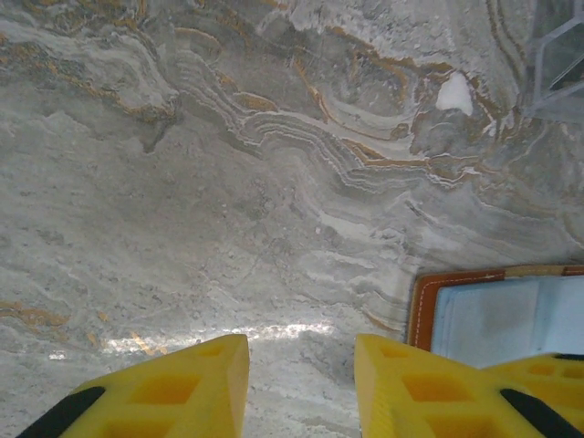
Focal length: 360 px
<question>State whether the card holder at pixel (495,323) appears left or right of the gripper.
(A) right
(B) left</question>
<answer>A</answer>
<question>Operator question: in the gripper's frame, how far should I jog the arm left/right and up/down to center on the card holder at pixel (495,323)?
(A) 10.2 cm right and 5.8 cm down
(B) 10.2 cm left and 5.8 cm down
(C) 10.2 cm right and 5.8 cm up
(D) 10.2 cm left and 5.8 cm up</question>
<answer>A</answer>
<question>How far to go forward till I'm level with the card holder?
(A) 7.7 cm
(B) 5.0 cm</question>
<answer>A</answer>
